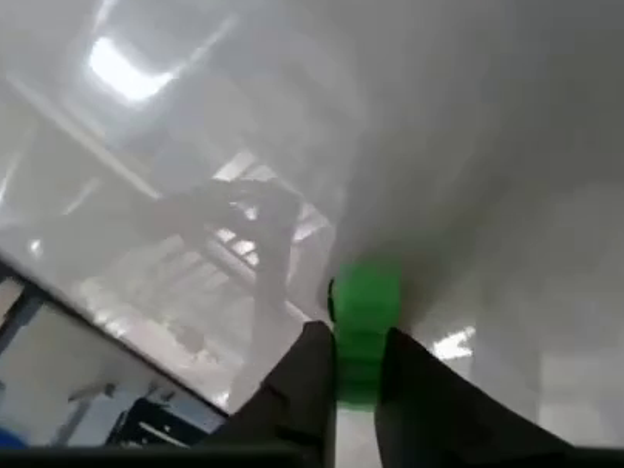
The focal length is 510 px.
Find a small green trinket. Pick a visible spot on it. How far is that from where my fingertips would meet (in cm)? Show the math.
Where the fingertips would meet: pixel (352, 345), depth ~ 10.9 cm
Small green trinket: pixel (363, 323), depth ~ 9.7 cm
Forward = object depth - fingertip depth = 9.7 - 10.9 = -1.2 cm
Right of the fingertips ~ 0.1 cm
Down from the fingertips ~ -0.6 cm
Distance = sqrt(forward**2 + right**2 + down**2) = sqrt((-1.2)**2 + 0.1**2 + (-0.6)**2) = 1.3 cm
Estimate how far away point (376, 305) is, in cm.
9.6
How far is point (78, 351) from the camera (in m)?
0.140
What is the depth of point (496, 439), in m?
0.060
